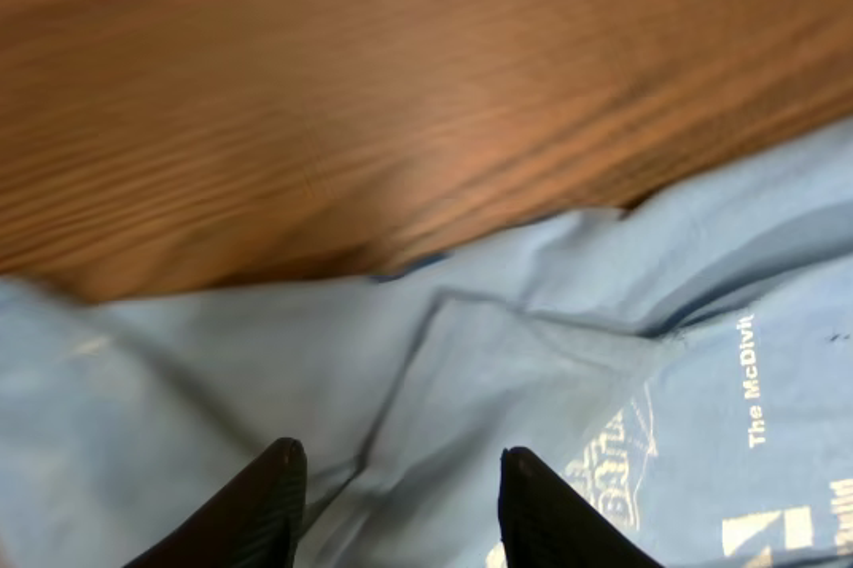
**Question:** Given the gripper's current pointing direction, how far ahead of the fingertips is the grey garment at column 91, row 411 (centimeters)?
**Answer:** 9

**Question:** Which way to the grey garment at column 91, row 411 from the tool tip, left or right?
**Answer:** left

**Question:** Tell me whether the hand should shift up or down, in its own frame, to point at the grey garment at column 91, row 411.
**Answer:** down

